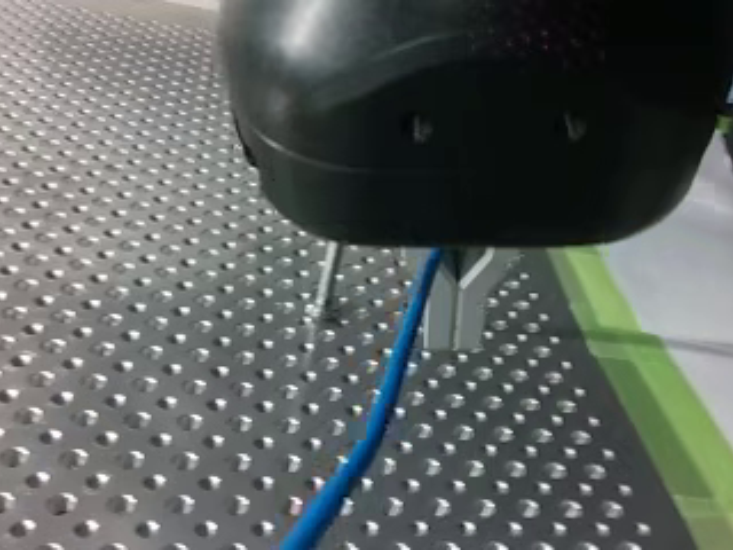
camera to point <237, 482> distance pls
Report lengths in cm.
27.0 centimetres
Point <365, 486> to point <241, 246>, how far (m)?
0.169 metres
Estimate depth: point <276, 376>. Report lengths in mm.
319 millimetres
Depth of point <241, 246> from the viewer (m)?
0.395 metres
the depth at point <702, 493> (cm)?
31.4 centimetres
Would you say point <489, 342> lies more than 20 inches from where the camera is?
no
